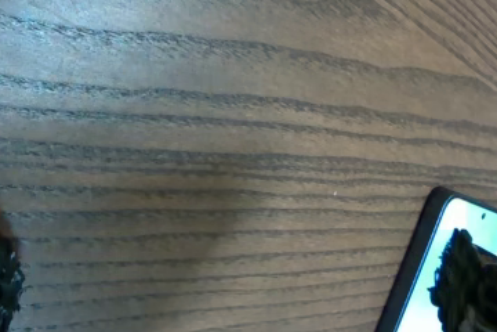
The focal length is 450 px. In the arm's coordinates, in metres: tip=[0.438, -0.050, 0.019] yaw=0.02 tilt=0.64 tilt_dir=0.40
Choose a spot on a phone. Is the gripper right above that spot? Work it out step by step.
Phone: pixel (409, 328)
Spot straight below the gripper: (168, 210)
Offset right in the image ≈ 0.107 m
Offset up in the image ≈ -0.081 m
Image right, in the arm's axes = (cos(yaw), sin(yaw)) = (cos(0.02), sin(0.02)) = (1.000, 0.020)
Image up, in the arm's axes = (-sin(yaw), cos(yaw)) = (-0.020, 1.000)
Move = offset right × image right + offset up × image up = 0.107 × (1.000, 0.020) + (-0.081) × (-0.020, 1.000) = (0.109, -0.079) m
Target = tip + move = (0.438, -0.050) + (0.109, -0.079) = (0.547, -0.129) m
Length of the move = √(0.109² + (-0.079)²) = 0.135 m
Lined up (within 0.02 m)? 0.135 ≥ 0.02, so no
